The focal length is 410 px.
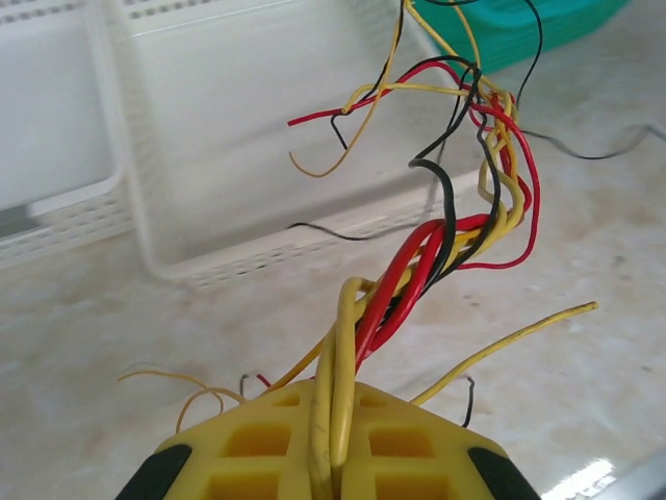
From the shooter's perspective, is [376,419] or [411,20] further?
[411,20]

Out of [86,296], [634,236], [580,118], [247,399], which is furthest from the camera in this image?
[580,118]

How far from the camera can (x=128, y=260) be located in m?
0.344

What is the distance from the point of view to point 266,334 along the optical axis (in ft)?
1.063

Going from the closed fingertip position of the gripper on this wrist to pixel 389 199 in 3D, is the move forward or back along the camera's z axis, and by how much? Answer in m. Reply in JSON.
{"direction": "forward", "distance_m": 0.187}

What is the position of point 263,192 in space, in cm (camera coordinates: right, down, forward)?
(-5.6, -5.5, 37.0)

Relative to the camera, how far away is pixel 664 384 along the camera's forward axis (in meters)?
0.315

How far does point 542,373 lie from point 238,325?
0.241m

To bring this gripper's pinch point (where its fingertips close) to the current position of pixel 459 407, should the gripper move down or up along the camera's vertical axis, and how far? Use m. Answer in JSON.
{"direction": "down", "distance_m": 0.082}

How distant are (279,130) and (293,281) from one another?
0.153m

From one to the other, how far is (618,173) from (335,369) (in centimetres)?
43.5

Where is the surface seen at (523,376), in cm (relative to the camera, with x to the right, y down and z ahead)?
(15.4, 9.5, 31.5)

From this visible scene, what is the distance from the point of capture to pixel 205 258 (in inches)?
10.29

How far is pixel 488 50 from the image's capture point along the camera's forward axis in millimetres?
371

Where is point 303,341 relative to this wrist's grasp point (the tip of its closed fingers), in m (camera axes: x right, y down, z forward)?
(-0.019, 0.035, 0.229)

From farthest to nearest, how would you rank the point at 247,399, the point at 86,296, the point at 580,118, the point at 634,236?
1. the point at 580,118
2. the point at 634,236
3. the point at 86,296
4. the point at 247,399

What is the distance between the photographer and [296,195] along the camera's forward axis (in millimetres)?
370

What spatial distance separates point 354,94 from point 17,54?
0.354 metres

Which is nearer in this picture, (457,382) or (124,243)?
(457,382)

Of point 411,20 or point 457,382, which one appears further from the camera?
point 411,20

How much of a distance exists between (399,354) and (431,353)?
0.084 ft

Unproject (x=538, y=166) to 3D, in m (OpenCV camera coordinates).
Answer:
(0.204, -0.084, 0.391)

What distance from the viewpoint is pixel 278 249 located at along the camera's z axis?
27.3cm

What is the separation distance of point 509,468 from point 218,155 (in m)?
0.369

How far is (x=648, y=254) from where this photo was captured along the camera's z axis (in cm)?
35.8

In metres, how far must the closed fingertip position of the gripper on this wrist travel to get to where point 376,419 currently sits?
0.023

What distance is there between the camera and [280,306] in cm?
33.3
